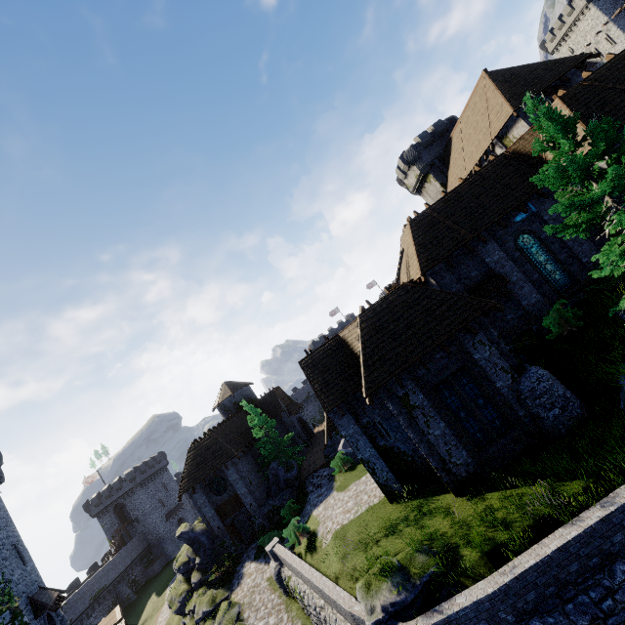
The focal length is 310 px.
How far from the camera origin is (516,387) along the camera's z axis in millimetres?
13711

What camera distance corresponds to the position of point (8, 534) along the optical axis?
70.0ft

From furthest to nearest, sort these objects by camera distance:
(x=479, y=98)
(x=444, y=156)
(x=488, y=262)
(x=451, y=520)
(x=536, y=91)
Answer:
(x=444, y=156)
(x=479, y=98)
(x=536, y=91)
(x=488, y=262)
(x=451, y=520)

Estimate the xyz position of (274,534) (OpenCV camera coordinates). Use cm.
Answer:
(-314, 1855, 2609)

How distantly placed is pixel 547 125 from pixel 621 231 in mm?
9974

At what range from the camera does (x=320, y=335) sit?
220ft

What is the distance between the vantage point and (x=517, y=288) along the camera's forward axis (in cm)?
1691

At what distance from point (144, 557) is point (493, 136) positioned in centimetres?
7836

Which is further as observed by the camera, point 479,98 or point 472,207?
point 479,98

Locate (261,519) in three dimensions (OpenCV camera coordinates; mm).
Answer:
(-4717, 19002, 28750)

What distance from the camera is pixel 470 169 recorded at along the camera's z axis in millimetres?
31734

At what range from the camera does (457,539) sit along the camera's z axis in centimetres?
1173

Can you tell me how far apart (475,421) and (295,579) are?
1453 cm

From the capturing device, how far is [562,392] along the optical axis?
1317 cm

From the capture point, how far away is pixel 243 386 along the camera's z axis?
4403cm

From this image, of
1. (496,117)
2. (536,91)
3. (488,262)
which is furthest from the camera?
(496,117)

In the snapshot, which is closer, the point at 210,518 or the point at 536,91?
the point at 536,91

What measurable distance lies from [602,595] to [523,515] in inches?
97.1

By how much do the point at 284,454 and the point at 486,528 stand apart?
75.3 ft

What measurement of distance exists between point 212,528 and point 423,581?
25751mm

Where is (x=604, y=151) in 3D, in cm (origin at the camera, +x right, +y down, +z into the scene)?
(949, -521, 1014)

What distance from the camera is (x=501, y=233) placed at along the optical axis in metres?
17.5

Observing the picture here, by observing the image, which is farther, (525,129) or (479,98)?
(479,98)
